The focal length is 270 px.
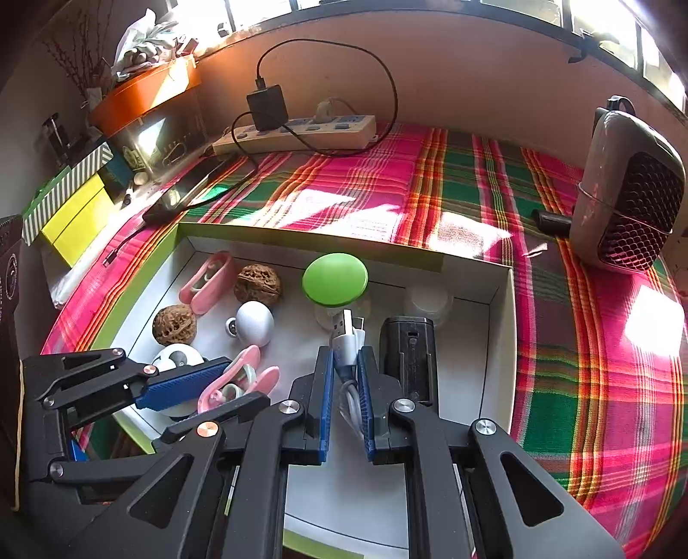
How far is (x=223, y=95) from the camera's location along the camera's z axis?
39.6cm

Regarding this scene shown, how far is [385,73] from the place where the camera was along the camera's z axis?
0.296m

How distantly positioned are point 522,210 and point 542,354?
0.146m

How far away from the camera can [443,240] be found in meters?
0.182

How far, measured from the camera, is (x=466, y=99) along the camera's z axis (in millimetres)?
280

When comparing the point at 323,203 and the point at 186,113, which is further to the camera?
the point at 186,113

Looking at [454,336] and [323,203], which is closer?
[454,336]

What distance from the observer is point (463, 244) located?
0.178m

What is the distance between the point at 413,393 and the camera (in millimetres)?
101

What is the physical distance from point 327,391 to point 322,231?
0.141 metres

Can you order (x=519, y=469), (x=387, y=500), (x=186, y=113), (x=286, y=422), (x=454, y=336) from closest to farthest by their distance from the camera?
(x=519, y=469) → (x=286, y=422) → (x=387, y=500) → (x=454, y=336) → (x=186, y=113)

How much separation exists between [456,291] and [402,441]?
10.0cm

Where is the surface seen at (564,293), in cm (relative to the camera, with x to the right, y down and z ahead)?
(16.0, 0.4, 14.1)

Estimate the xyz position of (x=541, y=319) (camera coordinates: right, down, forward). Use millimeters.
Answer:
(128, 20, 134)

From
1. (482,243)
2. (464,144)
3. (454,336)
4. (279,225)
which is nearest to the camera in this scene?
(454,336)

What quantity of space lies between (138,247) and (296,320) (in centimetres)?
24.1

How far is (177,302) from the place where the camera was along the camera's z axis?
0.180 metres

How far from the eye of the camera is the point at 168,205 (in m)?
0.265

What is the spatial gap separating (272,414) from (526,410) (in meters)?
0.126

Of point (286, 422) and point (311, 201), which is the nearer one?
point (286, 422)

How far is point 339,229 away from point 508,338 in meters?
0.144

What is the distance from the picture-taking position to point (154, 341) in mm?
160

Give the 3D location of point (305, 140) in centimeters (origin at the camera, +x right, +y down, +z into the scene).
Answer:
(-4.8, -19.4, 30.5)
